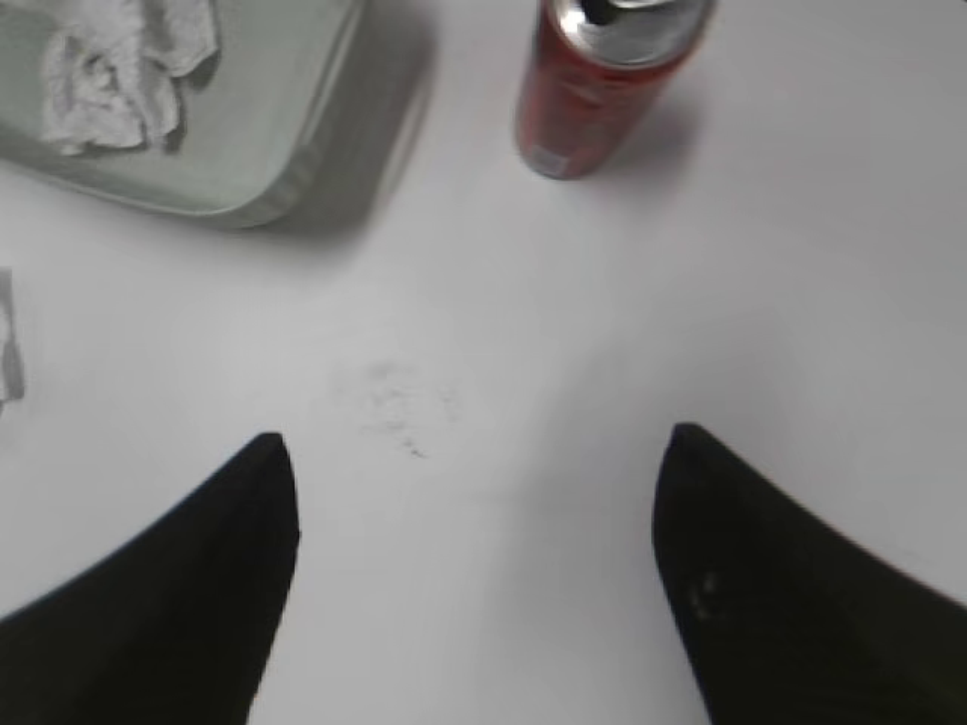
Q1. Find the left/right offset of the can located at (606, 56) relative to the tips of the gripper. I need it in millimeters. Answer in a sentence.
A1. I'd say 39 mm right.

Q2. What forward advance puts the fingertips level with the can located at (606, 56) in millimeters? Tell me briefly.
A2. Estimated 128 mm.

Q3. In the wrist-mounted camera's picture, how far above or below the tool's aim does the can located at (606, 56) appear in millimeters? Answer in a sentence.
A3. Offset is 58 mm up.

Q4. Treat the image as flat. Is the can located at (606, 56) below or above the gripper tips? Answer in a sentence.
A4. In the image, the can located at (606, 56) is above the gripper tips.

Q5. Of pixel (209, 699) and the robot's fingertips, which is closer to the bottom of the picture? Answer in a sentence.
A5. Pixel (209, 699) is nearer the bottom of the picture than the robot's fingertips.

